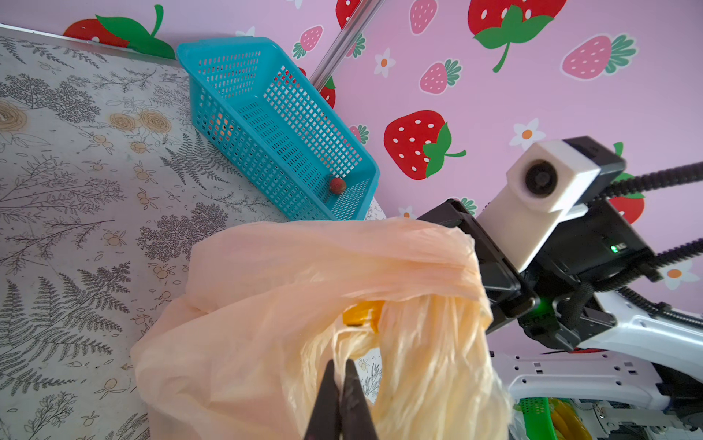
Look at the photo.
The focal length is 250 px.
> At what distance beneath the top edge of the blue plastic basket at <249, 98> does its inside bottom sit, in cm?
10.2 cm
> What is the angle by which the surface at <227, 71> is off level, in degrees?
75 degrees
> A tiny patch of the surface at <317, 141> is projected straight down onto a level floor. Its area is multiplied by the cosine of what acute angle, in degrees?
77 degrees
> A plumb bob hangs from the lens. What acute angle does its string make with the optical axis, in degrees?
55 degrees
